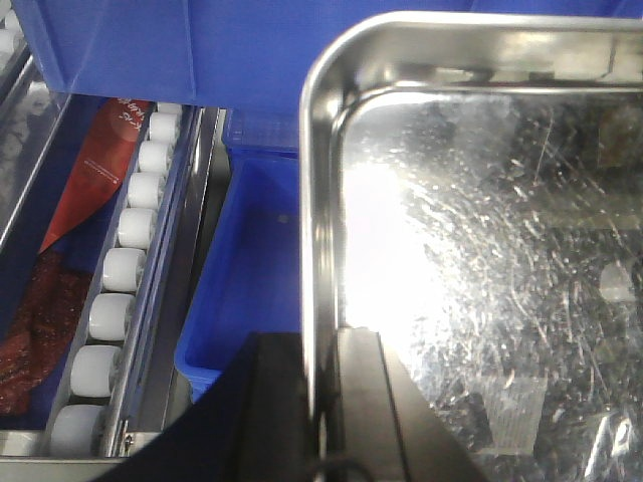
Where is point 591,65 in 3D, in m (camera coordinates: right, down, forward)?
(0.101, -0.055, 0.179)

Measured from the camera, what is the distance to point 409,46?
0.554 feet

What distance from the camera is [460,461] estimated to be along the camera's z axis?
72 mm

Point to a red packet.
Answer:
[95, 171]

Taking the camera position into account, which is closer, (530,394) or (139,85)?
(530,394)

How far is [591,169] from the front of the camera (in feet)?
0.619

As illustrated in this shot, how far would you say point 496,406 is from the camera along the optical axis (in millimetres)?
168

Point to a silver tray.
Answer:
(481, 251)

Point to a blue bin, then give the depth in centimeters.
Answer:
[256,271], 85.6 centimeters

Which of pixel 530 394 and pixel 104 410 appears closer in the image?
pixel 530 394

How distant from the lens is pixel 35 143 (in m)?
0.396

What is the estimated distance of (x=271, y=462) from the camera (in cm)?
7.6

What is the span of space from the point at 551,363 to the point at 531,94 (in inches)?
3.87

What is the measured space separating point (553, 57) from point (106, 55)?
319 mm

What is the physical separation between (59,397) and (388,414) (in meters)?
0.285

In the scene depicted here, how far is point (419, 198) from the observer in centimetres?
17.9

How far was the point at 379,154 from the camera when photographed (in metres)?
0.182

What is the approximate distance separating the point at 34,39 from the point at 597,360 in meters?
0.390

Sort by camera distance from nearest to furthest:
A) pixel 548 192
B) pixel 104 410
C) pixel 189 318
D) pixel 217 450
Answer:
pixel 217 450
pixel 548 192
pixel 104 410
pixel 189 318

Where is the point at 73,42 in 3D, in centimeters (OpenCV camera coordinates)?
(-17.2, -12.9, 36.6)
